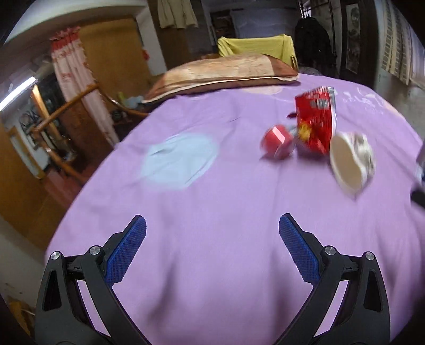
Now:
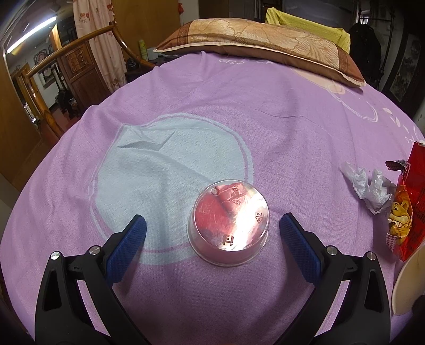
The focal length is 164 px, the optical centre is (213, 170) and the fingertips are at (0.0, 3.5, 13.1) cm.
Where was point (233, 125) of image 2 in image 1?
[205, 132]
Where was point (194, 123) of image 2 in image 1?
[186, 136]
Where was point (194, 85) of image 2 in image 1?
[180, 119]
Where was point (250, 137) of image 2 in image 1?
[214, 135]
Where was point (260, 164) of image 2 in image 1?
[219, 145]
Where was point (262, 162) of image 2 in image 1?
[220, 144]
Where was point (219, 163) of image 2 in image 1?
[201, 149]
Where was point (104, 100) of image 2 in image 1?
[125, 139]
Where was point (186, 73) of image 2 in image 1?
[172, 113]
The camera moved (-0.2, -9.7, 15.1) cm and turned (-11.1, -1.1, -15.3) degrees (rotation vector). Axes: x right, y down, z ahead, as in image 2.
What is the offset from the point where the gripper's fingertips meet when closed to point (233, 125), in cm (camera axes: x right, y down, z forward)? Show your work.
Match in image 1: (205, 132)
Lens distortion: small
Corrected for the turn = (205, 132) rotated by (11.1, 1.1, 15.3) degrees = (223, 96)
Disparity in y = 96 - 125 = -29 px
Pixels from centre = 96 - 170 = -74 px
Depth = (focal length * move down - pixels from centre * move ahead) / disparity = (164 * (-9.7) - (-74) * 15.1) / (-29) = (-1590.8 - (-1117.4)) / (-29) = -473.4 / (-29) = 16.3 cm
Right of the camera = (x - centre x) * depth / focal length = (233 - 213) * 16.3 / 164 = 2.0 cm
Down from the camera = (y - centre y) * depth / focal length = (125 - 170) * 16.3 / 164 = -4.5 cm
Offset = (right, down, depth) - fingertips = (2.0, -4.5, 16.3) - (0.0, 3.5, 13.1) = (2.0, -8.0, 3.2) cm
Between the fingers? no
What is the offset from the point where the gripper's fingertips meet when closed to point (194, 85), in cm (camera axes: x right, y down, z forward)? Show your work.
Match in image 1: (180, 119)
Lens distortion: too large to triangulate
Depth ~ 23.2 cm
Right of the camera ~ -3.0 cm
Down from the camera ~ -13.3 cm
Offset = (right, down, depth) - fingertips = (-3.0, -13.3, 23.2) - (0.0, 3.5, 13.1) = (-3.0, -16.8, 10.1) cm
Between the fingers? no
